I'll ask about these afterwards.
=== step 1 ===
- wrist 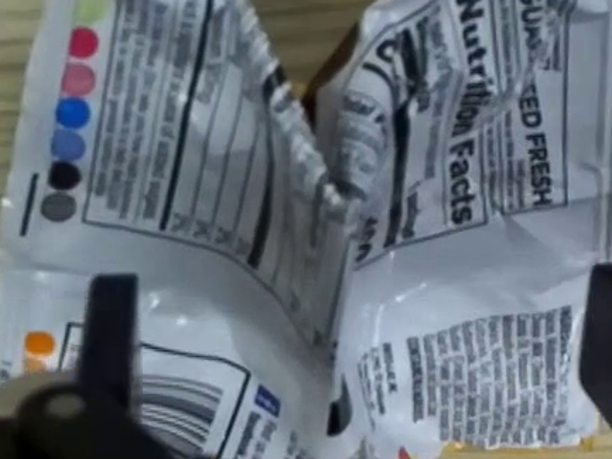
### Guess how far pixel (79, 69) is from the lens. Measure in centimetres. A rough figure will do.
16cm

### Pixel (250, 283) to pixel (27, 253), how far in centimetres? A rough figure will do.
4cm

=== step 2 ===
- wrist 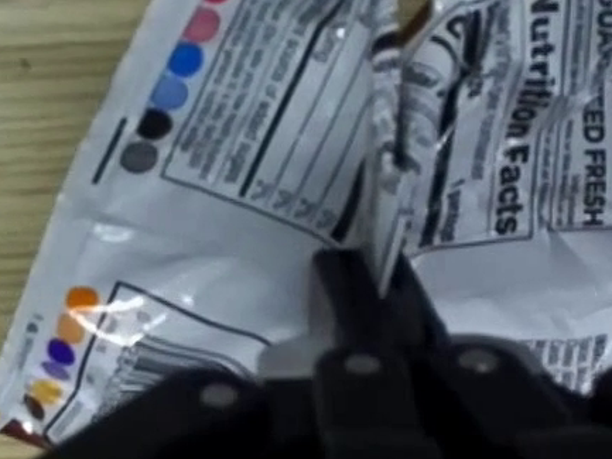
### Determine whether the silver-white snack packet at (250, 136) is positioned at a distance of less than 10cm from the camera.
No

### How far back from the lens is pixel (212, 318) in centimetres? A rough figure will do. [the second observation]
18cm

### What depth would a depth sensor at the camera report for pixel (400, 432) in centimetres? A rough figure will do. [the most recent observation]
11cm

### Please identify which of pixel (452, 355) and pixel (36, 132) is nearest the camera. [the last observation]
Pixel (452, 355)

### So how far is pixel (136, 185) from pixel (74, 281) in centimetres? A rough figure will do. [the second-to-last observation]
2cm

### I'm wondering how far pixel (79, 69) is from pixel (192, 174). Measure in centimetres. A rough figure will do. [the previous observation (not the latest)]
3cm

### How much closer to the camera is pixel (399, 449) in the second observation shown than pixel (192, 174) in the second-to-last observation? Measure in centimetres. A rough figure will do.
7cm

